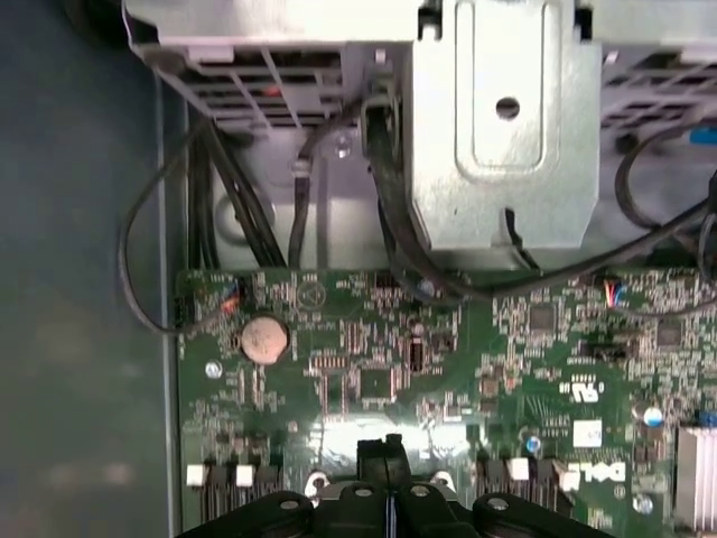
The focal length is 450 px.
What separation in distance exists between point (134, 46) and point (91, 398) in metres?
0.104

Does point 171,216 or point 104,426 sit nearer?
point 104,426

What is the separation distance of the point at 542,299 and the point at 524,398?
45 millimetres

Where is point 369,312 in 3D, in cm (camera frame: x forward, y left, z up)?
(19.7, -0.6, -1.7)

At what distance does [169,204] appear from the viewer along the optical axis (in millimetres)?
194

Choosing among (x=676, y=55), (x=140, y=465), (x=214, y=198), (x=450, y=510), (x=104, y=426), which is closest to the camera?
(x=450, y=510)

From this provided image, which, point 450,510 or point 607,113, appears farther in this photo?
point 607,113

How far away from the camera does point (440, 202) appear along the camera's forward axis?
4.45 inches

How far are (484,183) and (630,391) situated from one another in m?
0.147

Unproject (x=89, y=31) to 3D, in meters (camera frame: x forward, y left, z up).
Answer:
(0.131, 0.080, 0.072)

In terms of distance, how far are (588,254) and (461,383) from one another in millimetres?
86

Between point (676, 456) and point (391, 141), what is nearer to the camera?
point (391, 141)

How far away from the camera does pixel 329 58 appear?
0.125m

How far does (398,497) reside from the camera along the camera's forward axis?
0.354 ft

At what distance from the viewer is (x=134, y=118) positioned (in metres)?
0.165

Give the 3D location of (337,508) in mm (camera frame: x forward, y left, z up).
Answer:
(97, 4, -52)

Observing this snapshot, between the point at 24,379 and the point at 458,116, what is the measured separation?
0.127 meters

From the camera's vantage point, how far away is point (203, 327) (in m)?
0.198

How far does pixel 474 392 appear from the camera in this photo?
19.9cm

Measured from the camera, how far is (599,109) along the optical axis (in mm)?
112

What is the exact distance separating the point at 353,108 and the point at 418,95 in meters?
0.057

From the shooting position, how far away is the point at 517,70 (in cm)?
11.1

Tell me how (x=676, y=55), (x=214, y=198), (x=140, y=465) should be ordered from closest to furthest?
(x=676, y=55) → (x=140, y=465) → (x=214, y=198)
